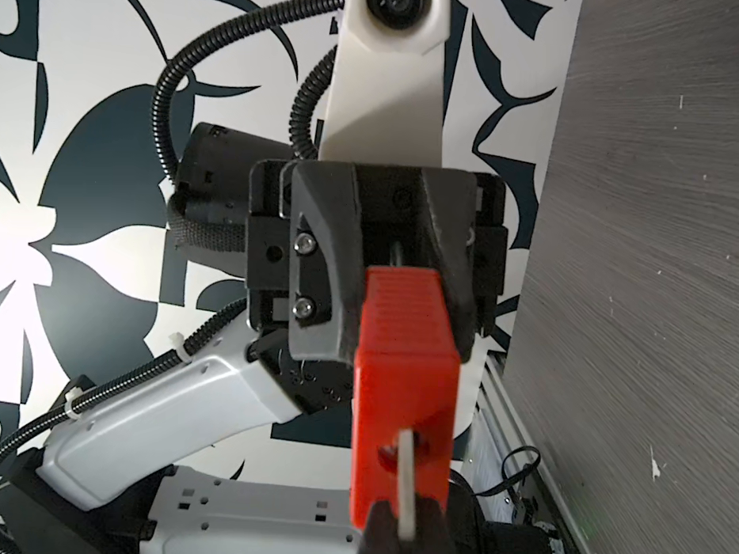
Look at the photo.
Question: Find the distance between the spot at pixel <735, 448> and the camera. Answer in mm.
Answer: 295mm

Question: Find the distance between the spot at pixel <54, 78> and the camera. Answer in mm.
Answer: 648mm

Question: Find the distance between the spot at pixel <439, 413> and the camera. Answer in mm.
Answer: 106mm

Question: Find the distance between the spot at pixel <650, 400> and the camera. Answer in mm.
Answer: 378mm

